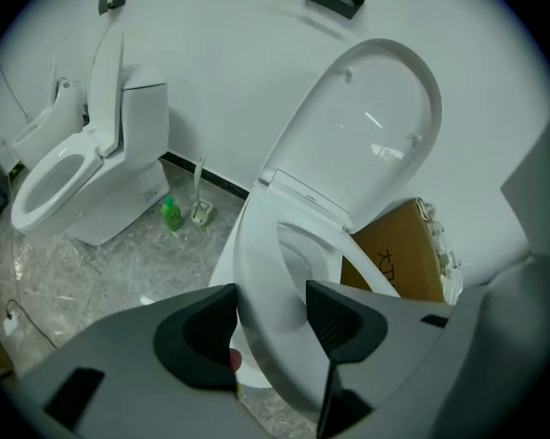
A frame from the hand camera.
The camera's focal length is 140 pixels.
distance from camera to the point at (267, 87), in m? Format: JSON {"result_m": 0.395}
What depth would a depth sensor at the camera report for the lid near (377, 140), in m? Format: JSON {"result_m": 0.299}
